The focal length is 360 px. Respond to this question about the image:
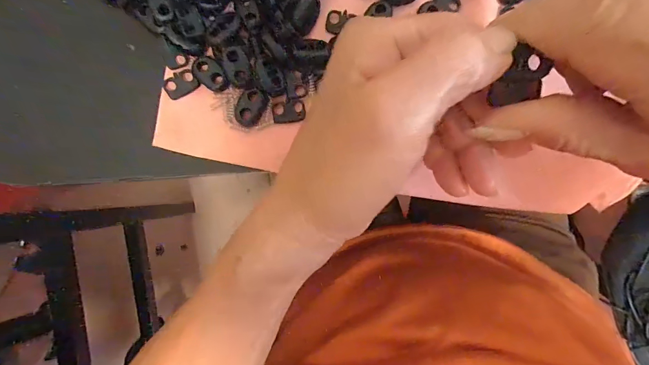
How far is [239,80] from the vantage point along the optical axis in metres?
0.195

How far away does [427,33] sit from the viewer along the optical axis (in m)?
0.126

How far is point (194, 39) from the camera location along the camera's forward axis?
0.192 m

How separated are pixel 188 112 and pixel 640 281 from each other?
0.576 m

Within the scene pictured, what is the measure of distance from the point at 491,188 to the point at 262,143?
11.7cm

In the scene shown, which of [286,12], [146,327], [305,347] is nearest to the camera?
[146,327]

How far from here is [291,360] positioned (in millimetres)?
215

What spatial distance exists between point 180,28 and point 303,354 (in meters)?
0.202

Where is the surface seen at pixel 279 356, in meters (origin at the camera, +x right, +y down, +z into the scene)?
(-0.027, 0.104, 0.212)

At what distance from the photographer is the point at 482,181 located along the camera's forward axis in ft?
0.529

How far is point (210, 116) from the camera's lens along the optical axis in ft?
0.648

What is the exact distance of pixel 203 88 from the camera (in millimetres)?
198

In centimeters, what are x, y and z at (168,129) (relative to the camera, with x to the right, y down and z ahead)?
(-8.5, -2.9, 19.3)

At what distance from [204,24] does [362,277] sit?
19.5 centimetres

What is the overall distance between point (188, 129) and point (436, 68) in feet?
0.441

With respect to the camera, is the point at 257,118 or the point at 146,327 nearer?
the point at 146,327

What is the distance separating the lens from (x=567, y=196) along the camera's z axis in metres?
0.199

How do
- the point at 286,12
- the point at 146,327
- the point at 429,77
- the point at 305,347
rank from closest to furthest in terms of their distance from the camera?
the point at 429,77 → the point at 146,327 → the point at 286,12 → the point at 305,347

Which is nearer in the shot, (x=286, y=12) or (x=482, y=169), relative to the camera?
(x=482, y=169)

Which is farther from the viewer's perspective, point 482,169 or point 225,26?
point 225,26

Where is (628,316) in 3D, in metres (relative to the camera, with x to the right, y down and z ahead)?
(0.387, 0.172, 0.467)

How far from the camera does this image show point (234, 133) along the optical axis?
0.198 metres

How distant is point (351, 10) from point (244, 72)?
0.219ft
